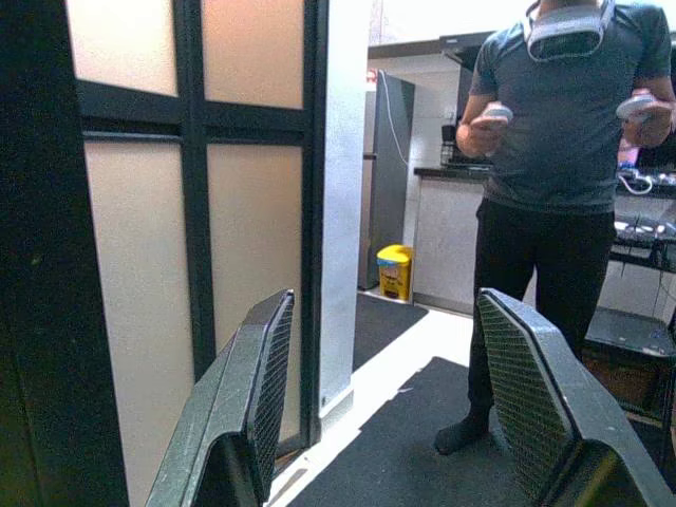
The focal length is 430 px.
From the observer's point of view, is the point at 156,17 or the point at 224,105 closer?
the point at 156,17

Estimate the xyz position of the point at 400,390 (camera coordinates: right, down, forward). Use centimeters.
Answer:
(22.6, 49.8, 151.7)

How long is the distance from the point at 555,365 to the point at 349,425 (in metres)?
1.371

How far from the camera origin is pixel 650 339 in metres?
1.202

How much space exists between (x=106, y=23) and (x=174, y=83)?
0.470 feet

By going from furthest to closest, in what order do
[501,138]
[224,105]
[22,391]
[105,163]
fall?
[501,138] → [224,105] → [105,163] → [22,391]

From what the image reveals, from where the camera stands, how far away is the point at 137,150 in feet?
2.462

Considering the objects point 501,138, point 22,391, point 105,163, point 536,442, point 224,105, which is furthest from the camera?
point 501,138

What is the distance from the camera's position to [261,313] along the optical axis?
9.8 centimetres

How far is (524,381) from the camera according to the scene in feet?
0.278

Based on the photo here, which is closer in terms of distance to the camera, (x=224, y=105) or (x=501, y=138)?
(x=224, y=105)

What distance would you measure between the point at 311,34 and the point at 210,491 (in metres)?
1.086

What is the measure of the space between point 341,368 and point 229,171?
0.725 meters

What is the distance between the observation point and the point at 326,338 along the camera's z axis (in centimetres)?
124.7

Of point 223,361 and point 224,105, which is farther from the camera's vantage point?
point 224,105

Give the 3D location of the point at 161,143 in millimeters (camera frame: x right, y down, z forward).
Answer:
(-325, -198, 784)

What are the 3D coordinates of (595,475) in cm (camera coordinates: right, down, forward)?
(4.1, 3.6, 6.7)

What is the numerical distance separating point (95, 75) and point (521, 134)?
2.929 feet

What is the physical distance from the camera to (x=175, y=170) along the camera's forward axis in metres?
0.820

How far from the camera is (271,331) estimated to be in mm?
90

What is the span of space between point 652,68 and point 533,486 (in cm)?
116.5

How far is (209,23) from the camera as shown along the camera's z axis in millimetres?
813

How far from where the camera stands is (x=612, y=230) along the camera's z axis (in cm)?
101.6
